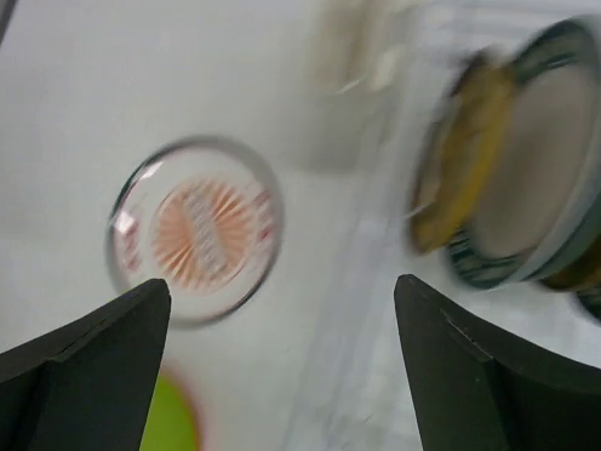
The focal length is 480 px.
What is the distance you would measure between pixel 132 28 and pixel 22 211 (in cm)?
23.6

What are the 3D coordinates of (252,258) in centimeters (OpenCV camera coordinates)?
(-4.4, 3.0, 44.0)

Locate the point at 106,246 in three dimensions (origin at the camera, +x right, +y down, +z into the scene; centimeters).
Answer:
(-19.8, 2.1, 48.4)

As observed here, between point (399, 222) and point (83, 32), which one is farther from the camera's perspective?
point (83, 32)

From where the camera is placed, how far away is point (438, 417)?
10.5 cm

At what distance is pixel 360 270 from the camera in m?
0.415

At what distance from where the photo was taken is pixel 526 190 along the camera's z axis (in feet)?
0.934

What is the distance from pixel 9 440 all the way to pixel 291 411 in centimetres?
36.3

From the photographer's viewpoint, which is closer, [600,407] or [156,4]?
[600,407]

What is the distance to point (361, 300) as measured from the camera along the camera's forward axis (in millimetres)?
410

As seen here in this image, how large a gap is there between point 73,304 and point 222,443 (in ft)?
0.675

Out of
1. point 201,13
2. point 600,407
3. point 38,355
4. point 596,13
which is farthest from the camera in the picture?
point 201,13

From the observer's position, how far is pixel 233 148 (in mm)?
466

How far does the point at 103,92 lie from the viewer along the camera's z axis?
0.522m

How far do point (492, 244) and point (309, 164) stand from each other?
0.617ft

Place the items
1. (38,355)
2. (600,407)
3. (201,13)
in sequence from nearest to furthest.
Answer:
(600,407) < (38,355) < (201,13)

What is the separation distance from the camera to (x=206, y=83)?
0.491m

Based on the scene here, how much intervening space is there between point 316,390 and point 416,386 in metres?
0.297

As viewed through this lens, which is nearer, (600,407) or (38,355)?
(600,407)

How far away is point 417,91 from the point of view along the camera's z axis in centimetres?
43.1

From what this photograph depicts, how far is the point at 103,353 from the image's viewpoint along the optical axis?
0.328 feet

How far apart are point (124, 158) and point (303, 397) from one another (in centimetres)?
30.0

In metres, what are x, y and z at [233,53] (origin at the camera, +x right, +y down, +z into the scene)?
(-0.069, -0.176, 0.489)
